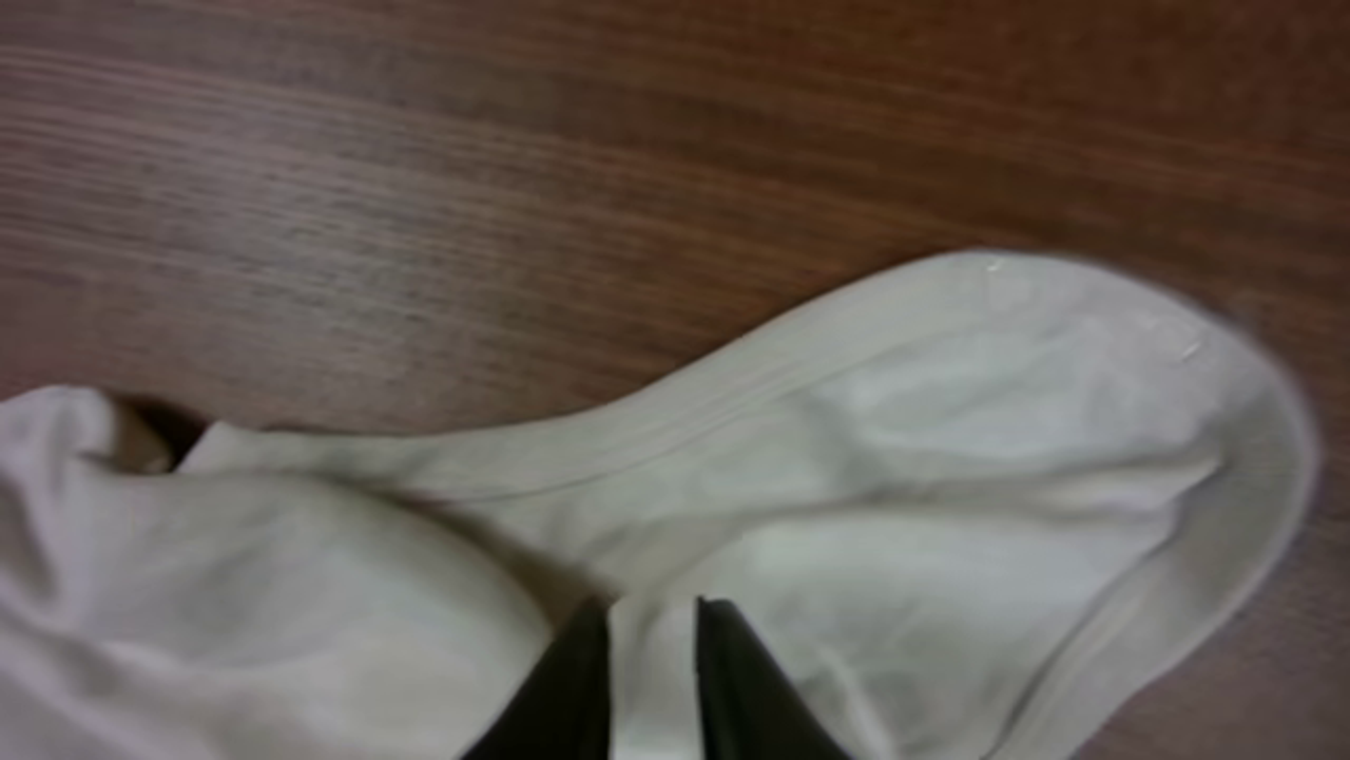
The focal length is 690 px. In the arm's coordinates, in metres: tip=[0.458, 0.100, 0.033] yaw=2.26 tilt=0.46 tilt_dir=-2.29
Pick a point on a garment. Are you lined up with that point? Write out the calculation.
Garment: at (977, 471)
Going straight down, the gripper lands at: (685, 559)
Gap right in the picture ≈ 0.056 m
Gap up in the picture ≈ 0.017 m
Picture right, in the arm's axes = (cos(yaw), sin(yaw)) = (cos(2.26), sin(2.26)) = (-0.636, 0.772)
Picture up, in the arm's axes = (-sin(yaw), cos(yaw)) = (-0.772, -0.636)
Move = gap right × picture right + gap up × picture up = 0.056 × (-0.636, 0.772) + 0.017 × (-0.772, -0.636) = (-0.049, 0.032) m
Goal = tip + move = (0.458, 0.100) + (-0.049, 0.032) = (0.409, 0.132) m
Length of the move = √((-0.049)² + 0.032²) = 0.059 m
Lined up (within 0.02 m)? 0.059 ≥ 0.02, so no
